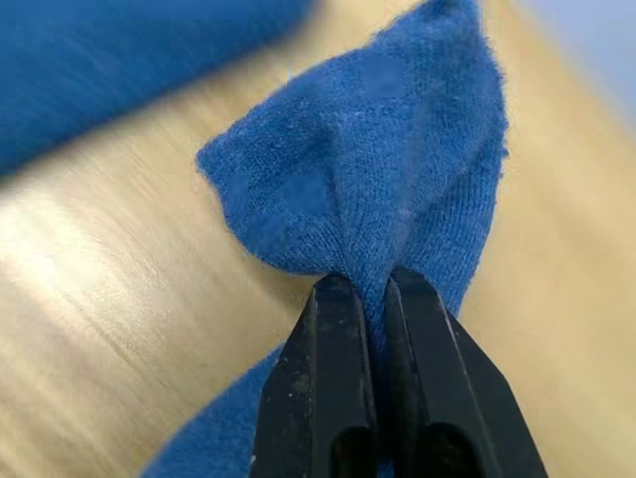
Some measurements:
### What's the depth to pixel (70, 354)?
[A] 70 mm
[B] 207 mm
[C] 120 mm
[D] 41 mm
[C]

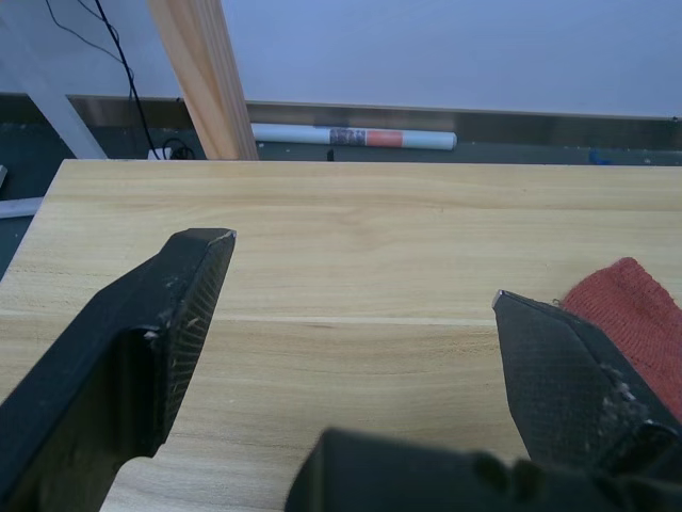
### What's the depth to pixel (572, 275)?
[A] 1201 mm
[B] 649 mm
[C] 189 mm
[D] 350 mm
[C]

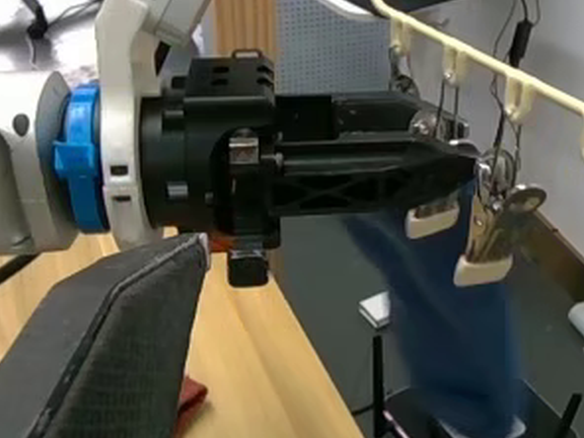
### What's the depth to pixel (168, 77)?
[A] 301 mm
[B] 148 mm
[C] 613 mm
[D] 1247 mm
[A]

